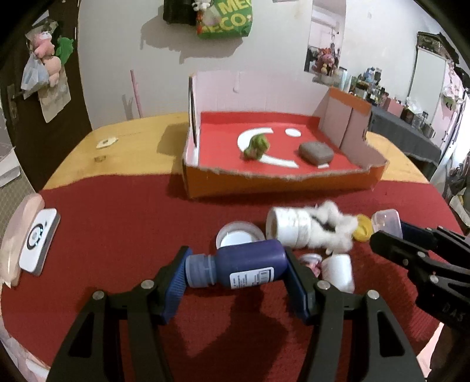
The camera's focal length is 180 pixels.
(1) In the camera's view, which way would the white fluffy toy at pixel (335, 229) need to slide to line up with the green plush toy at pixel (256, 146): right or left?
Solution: left
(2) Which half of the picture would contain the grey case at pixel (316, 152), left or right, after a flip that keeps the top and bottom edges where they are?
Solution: left
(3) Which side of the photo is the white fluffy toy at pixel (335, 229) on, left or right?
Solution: right
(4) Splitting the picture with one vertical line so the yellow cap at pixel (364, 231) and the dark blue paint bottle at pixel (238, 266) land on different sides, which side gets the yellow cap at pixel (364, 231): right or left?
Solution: right
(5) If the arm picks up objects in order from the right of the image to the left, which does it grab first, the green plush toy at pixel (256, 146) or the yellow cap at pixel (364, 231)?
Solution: the yellow cap
